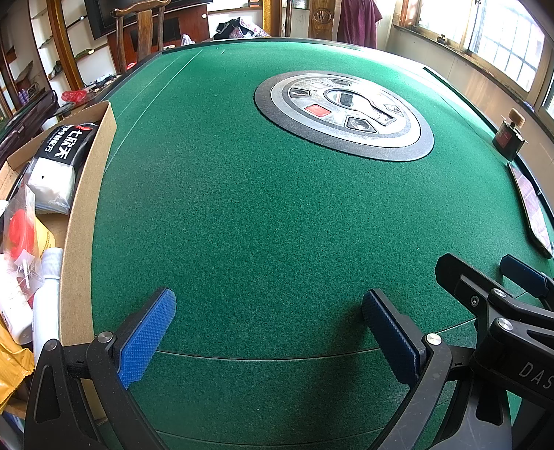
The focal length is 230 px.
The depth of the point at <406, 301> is 0.113m.
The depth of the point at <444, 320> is 0.104m.
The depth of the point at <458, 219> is 0.148m.
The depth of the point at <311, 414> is 0.080m.
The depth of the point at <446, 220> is 0.147m.
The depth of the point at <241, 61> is 0.328m.
